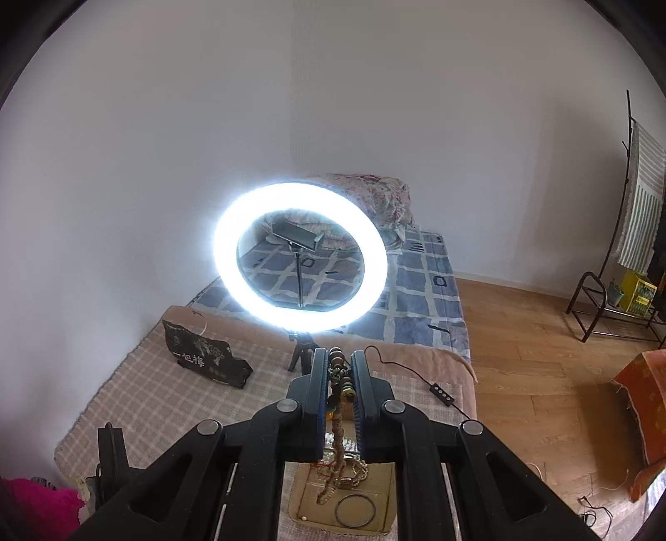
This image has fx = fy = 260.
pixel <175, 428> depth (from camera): 43.9 centimeters
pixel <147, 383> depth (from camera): 52.8 centimeters
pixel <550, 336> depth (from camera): 111.9 centimeters
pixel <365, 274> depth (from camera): 35.9 centimeters
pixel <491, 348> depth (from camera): 109.3 centimeters
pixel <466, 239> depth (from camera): 153.2 centimeters
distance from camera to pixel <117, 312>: 55.6 centimeters
